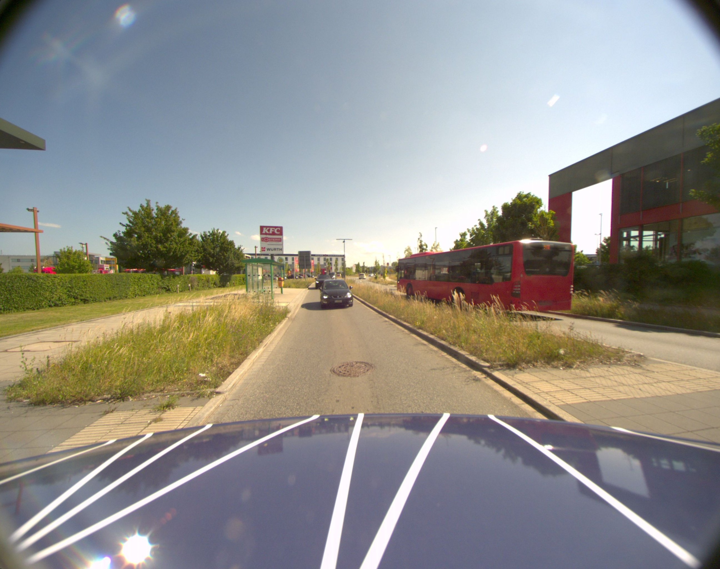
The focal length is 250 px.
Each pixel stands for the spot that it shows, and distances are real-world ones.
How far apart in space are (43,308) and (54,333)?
17.6ft

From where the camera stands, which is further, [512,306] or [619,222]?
[619,222]

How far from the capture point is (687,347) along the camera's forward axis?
5987 millimetres

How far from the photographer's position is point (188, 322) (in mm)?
7415

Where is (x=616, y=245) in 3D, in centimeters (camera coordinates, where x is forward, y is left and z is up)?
(2170, -2189, 362)

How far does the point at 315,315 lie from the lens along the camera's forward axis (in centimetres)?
1161

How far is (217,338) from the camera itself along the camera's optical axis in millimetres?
5147

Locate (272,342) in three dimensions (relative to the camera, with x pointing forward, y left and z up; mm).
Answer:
(6758, 2381, -1471)

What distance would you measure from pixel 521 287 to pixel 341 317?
6.82m

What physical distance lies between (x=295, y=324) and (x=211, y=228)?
24.7m

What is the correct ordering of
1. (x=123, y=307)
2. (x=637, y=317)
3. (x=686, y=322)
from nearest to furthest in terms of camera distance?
(x=686, y=322), (x=637, y=317), (x=123, y=307)

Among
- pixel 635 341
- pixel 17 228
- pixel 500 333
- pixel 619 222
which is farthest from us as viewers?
pixel 619 222

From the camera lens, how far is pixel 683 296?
12.3 m

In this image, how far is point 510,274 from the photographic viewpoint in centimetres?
891

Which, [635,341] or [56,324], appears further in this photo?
[56,324]

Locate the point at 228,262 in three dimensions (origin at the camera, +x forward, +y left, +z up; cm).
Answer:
(2866, 1512, 284)

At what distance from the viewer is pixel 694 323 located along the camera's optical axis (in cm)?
722

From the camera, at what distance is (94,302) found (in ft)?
40.3

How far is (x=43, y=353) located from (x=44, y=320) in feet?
17.4

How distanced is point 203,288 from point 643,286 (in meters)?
32.1

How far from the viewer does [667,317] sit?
28.7ft

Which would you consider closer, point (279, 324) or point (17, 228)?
point (279, 324)

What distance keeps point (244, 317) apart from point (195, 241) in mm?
16482
